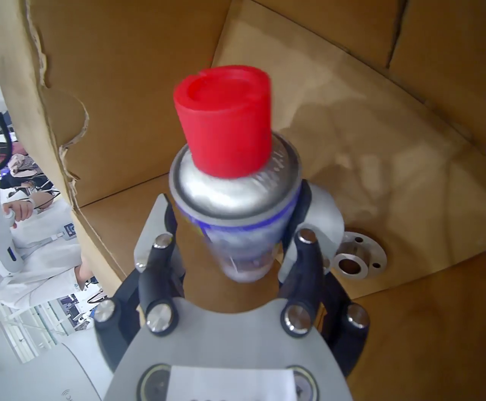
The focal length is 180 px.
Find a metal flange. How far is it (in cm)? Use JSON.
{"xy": [357, 261], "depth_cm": 15.7}
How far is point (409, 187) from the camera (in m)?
0.127
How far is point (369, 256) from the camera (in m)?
0.161
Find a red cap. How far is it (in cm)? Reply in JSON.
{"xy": [224, 117], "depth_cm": 5.5}
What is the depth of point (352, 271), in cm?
16.5
